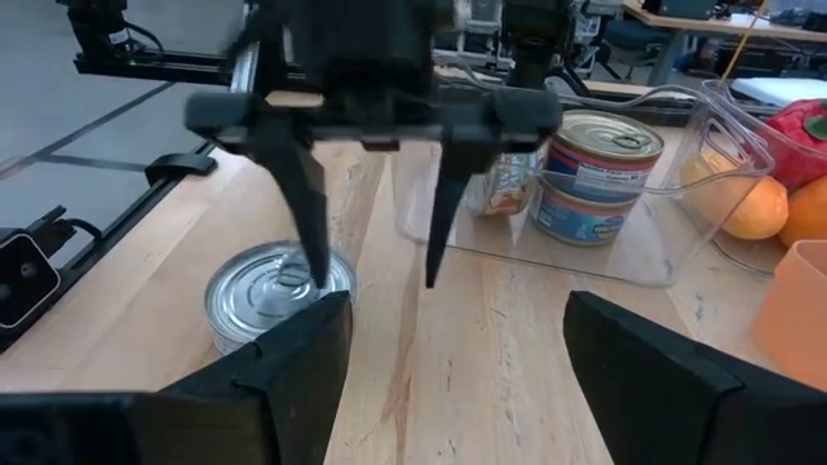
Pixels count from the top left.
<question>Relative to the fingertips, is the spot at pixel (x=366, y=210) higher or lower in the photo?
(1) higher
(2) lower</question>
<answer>1</answer>
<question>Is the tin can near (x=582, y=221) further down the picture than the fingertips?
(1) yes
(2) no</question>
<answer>2</answer>
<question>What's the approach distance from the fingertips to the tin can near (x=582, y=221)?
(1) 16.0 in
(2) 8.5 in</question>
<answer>2</answer>
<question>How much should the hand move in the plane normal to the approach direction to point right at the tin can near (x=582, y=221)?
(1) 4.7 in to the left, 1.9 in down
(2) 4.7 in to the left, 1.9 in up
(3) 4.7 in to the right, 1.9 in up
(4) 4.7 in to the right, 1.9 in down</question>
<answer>4</answer>
